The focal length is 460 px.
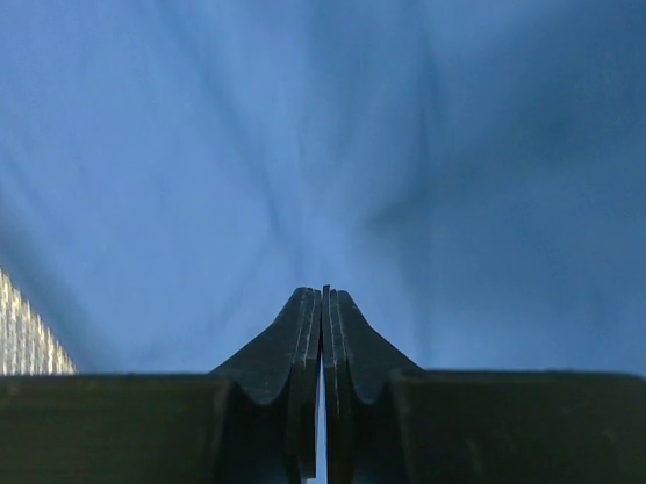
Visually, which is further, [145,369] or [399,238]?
[145,369]

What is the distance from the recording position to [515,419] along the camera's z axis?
0.03m

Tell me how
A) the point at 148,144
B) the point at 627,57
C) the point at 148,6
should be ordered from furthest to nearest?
the point at 148,144, the point at 148,6, the point at 627,57

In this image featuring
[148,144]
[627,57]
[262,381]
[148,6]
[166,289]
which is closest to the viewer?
[262,381]

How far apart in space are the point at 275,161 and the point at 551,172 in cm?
10.4

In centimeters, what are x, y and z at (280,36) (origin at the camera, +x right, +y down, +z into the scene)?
(-1.5, -7.5, 16.5)

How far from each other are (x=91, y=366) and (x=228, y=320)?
0.377 feet

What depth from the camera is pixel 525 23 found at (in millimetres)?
143

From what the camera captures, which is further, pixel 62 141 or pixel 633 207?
pixel 62 141

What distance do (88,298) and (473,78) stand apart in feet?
0.75

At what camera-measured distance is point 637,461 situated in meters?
0.03

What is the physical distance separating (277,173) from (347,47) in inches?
2.26

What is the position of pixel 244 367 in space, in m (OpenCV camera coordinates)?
(-0.014, 0.022, 0.081)

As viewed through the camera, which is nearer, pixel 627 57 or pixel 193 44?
pixel 627 57

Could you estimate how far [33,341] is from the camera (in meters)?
0.29

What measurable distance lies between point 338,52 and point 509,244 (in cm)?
9.7

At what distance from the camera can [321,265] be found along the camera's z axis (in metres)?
0.20

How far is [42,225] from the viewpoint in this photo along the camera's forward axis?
0.791 ft

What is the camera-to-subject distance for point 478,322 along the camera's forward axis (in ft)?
0.64

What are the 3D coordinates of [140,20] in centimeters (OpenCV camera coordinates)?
(-7.1, -8.7, 17.6)

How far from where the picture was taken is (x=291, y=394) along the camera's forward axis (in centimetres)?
6.9

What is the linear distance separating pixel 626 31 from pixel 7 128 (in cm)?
25.9

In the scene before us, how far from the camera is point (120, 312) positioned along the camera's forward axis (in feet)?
0.84
